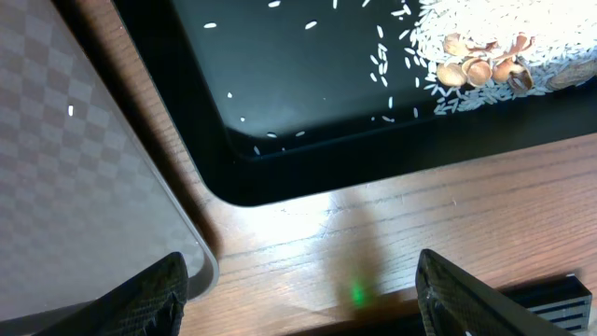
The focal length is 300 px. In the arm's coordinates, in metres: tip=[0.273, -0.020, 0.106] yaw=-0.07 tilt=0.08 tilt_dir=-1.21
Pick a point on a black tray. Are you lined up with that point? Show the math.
Black tray: pixel (284, 65)
Spot straight below the gripper: (291, 133)
Error right in the picture ~ -0.003 m
Error up in the picture ~ 0.043 m
Picture right, in the arm's axes = (cos(yaw), sin(yaw)) = (cos(-0.07), sin(-0.07)) = (0.998, -0.070)
Picture up, in the arm's axes = (-sin(yaw), cos(yaw)) = (0.070, 0.998)
Move = error right * picture right + error up * picture up = -0.003 * (0.998, -0.070) + 0.043 * (0.070, 0.998) = (0.000, 0.043) m
Goal = tip + move = (0.273, -0.020) + (0.000, 0.043) = (0.273, 0.023) m
Distance to move = sqrt(0.000**2 + 0.043**2) = 0.043 m
Lined up (within 0.02 m)? 0.043 >= 0.02, so no
